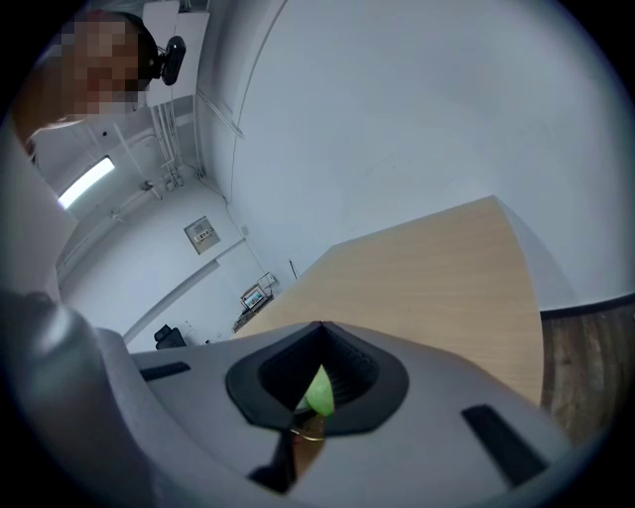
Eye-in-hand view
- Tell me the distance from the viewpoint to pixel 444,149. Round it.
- Approximately 37 centimeters
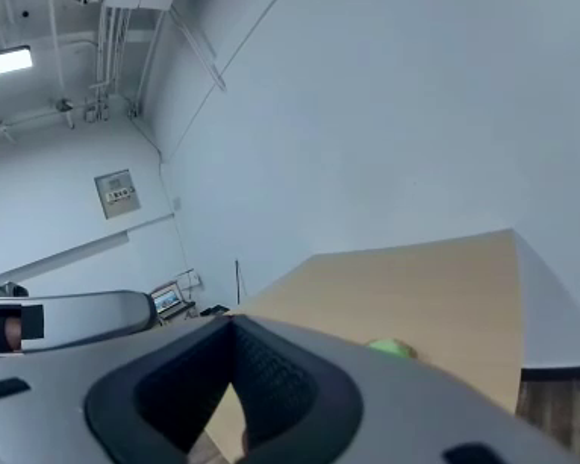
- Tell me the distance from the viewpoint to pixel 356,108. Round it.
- Approximately 90 centimeters
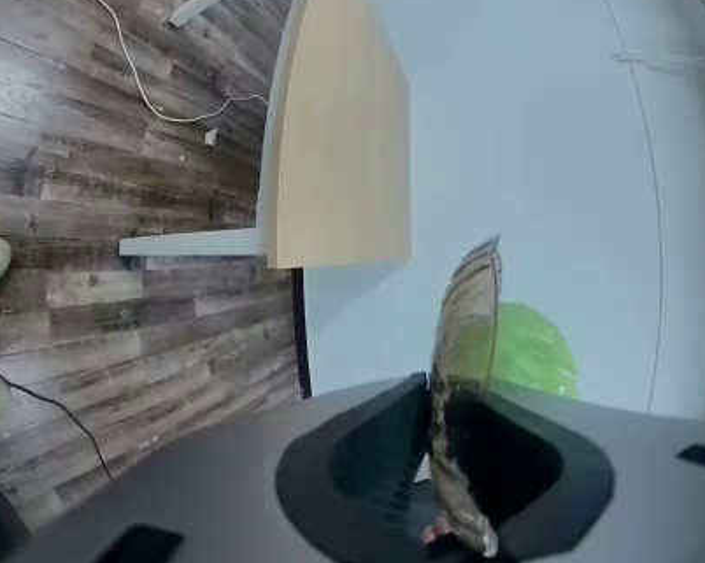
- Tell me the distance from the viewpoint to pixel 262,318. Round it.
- Approximately 143 centimeters
